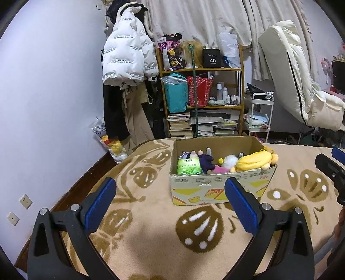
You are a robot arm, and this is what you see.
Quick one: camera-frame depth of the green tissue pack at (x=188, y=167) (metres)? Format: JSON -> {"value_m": 0.295}
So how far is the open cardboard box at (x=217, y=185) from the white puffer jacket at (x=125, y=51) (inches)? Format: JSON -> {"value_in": 33.9}
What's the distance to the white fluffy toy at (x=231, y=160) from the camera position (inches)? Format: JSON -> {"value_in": 13.8}
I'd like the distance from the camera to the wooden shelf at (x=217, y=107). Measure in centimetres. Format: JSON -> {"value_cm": 105.3}
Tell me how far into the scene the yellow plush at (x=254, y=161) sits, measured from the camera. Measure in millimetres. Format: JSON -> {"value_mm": 229}
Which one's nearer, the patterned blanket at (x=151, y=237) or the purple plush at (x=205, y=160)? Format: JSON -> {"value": "patterned blanket"}
